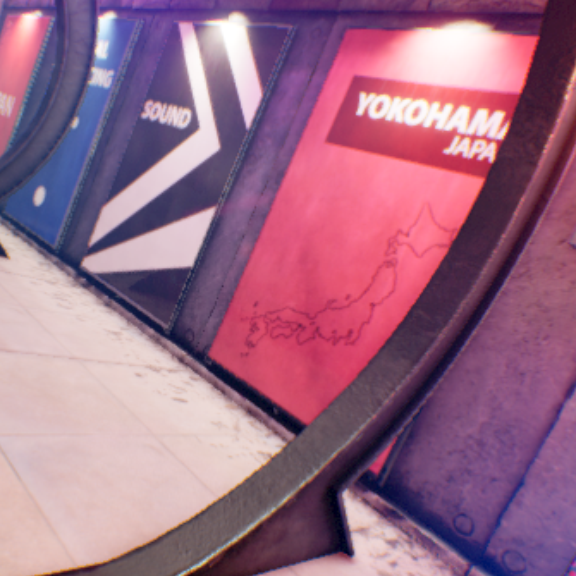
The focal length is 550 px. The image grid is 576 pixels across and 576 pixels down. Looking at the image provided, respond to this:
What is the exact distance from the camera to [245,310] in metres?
6.85

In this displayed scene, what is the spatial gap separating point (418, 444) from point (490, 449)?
2.06ft

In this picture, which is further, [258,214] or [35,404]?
[258,214]

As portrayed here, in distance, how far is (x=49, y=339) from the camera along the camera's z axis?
5.82 meters

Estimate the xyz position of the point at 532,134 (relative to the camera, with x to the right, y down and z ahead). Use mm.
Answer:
(1556, -1001, 4003)

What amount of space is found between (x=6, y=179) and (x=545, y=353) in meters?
7.62

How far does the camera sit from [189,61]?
8.41 m

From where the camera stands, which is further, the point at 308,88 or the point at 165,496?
the point at 308,88

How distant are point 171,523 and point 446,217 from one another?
12.5ft

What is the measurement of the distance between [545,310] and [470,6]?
10.5ft

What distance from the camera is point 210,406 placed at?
613 cm

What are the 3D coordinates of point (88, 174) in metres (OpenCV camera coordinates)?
(-3.74, -2.11, 9.80)

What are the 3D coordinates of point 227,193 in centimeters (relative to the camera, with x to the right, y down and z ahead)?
(-88, -130, 761)

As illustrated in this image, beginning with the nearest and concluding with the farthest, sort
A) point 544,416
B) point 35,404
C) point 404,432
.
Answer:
point 35,404 < point 544,416 < point 404,432

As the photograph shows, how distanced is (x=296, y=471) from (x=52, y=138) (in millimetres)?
7323

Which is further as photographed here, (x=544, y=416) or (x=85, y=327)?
(x=85, y=327)

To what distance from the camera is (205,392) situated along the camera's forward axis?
21.4 feet

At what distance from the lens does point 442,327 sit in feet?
12.9

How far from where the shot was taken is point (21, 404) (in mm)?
4121

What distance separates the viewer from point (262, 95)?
7.40 metres

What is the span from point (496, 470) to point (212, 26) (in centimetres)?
696

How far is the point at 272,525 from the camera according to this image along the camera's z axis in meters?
3.42

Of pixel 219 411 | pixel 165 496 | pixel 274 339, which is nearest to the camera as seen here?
pixel 165 496
